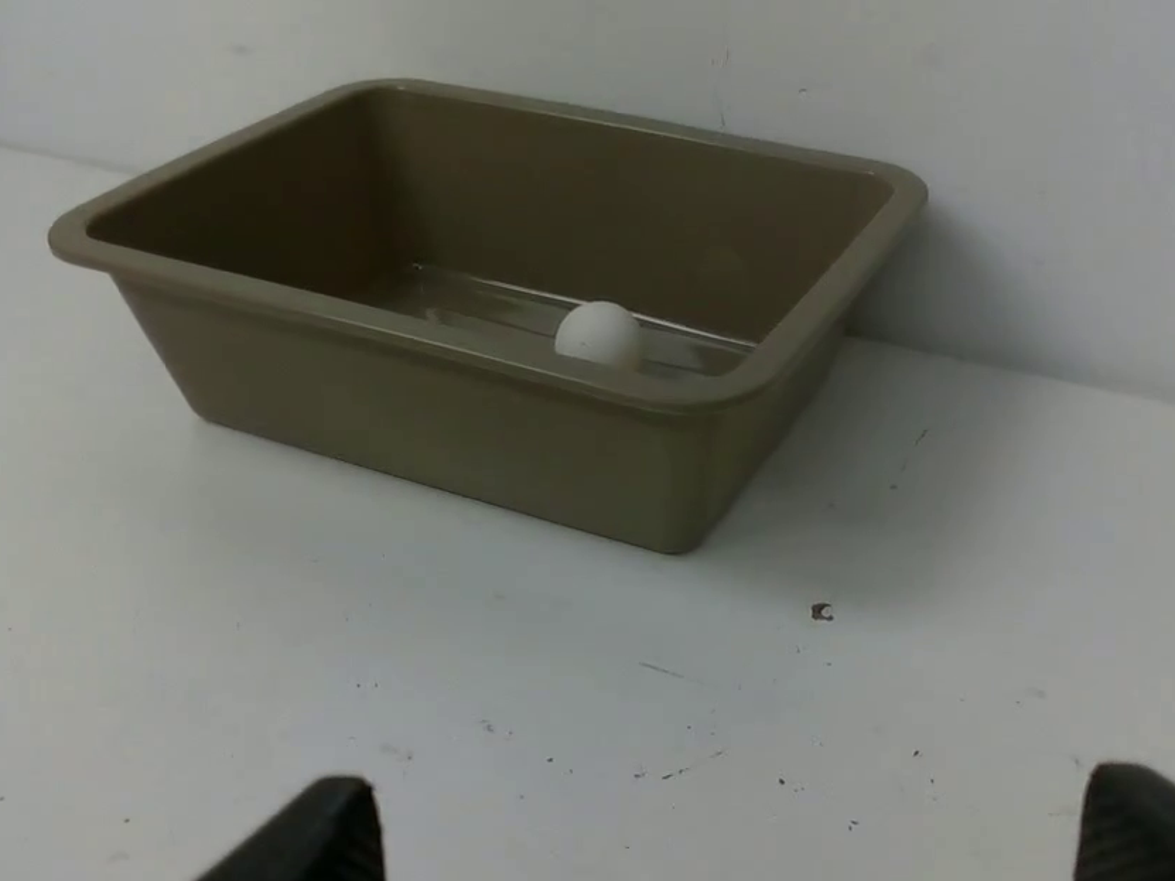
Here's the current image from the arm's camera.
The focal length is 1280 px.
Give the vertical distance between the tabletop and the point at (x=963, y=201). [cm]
Its height is 7.5 cm.
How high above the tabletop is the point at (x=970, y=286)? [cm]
It's 3.4 cm up.
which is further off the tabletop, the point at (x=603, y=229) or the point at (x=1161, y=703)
It's the point at (x=603, y=229).
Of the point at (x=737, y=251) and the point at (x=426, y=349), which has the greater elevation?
The point at (x=426, y=349) is higher.
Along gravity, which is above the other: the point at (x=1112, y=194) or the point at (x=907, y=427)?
The point at (x=1112, y=194) is higher.
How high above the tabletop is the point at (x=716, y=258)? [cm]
Its height is 4.1 cm.
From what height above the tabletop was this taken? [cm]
The camera is at 30.5 cm.
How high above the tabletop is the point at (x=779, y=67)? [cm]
Its height is 12.3 cm.
